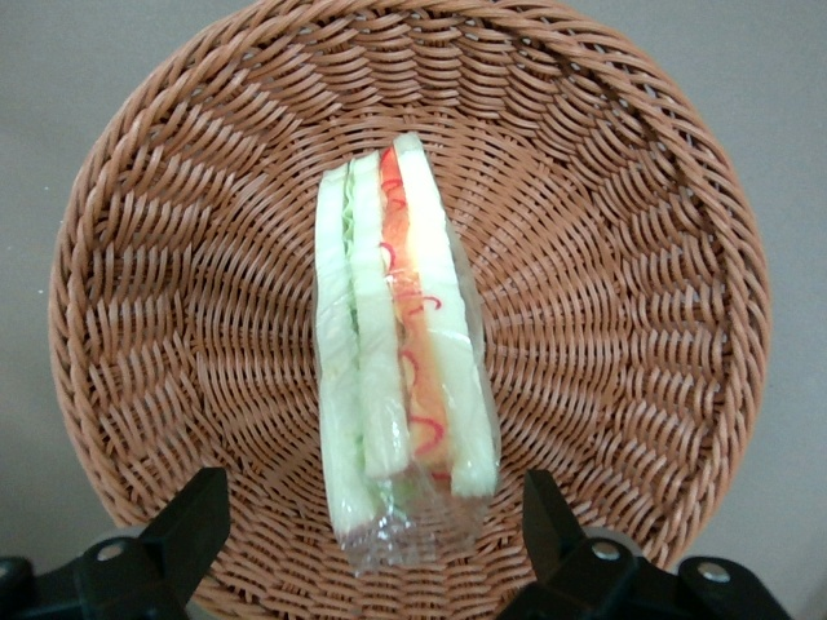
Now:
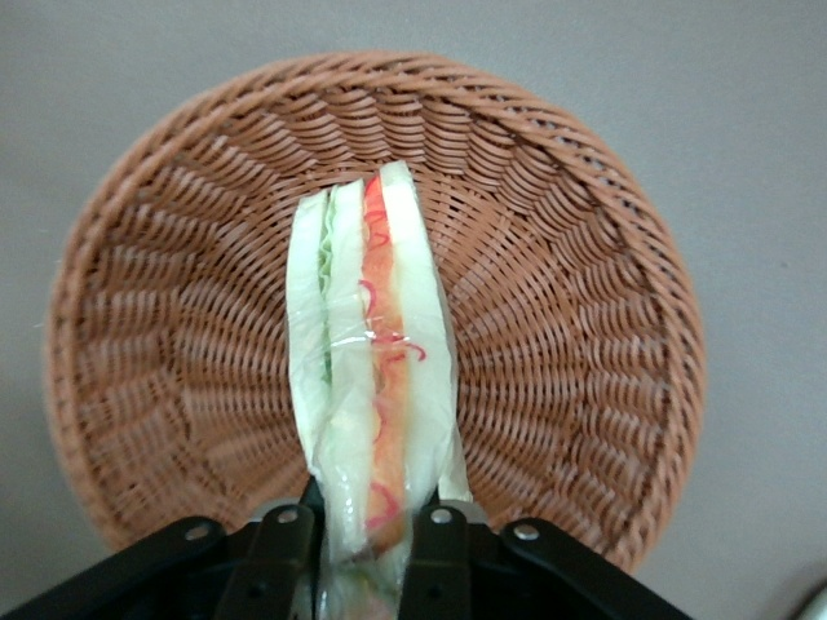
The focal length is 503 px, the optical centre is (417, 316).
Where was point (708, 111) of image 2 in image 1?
[760, 49]
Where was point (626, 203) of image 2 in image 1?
[682, 134]
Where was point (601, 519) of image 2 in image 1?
[652, 489]
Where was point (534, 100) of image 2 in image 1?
[582, 20]
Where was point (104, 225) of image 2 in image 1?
[114, 167]
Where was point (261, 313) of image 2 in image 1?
[282, 271]
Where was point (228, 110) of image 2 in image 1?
[250, 36]
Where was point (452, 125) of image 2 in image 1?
[492, 56]
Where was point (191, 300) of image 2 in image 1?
[206, 259]
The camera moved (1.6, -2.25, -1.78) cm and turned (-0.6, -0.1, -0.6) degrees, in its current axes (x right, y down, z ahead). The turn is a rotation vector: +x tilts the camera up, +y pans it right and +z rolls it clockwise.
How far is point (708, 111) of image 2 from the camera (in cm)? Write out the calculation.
Same point in image 1: (760, 49)
Lens distortion: small
Corrected for the turn = (760, 49) rotated by (0.6, 0.1, 0.6) degrees = (766, 46)
Parallax in y = 46 - 111 = -65 px
Pixels from centre = 46 - 316 = -270 px
Depth = (focal length * move down - pixels from centre * move ahead) / parallax = (503 * (-2.25) - (-270) * (-1.78)) / (-65) = (-1131.75 - 480.6) / (-65) = -1612.35 / (-65) = 24.8 cm
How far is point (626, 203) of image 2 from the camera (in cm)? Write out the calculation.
Same point in image 1: (682, 134)
Lens distortion: small
Corrected for the turn = (682, 134) rotated by (0.6, 0.1, 0.6) degrees = (686, 131)
Parallax in y = 131 - 203 = -72 px
Pixels from centre = 131 - 316 = -185 px
Depth = (focal length * move down - pixels from centre * move ahead) / parallax = (503 * (-2.25) - (-185) * (-1.78)) / (-72) = (-1131.75 - 329.3) / (-72) = -1461.05 / (-72) = 20.3 cm
